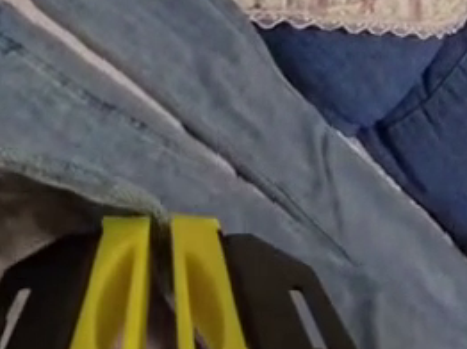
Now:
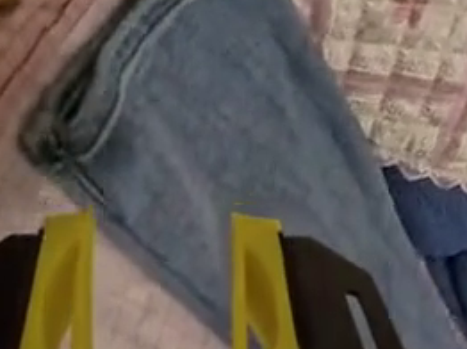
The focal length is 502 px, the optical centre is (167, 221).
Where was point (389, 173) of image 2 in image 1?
[281, 32]
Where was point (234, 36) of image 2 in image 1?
out of view
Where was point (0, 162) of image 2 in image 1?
out of view
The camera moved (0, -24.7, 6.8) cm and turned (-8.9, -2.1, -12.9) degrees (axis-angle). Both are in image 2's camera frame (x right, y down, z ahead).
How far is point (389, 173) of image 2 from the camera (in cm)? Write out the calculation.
Same point in image 1: (281, 32)
Lens distortion: too large to triangulate
Depth ≈ 51.2 cm
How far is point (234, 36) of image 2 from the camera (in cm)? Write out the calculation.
Same point in image 1: out of view, so can't triangulate
Depth ≈ 36.0 cm
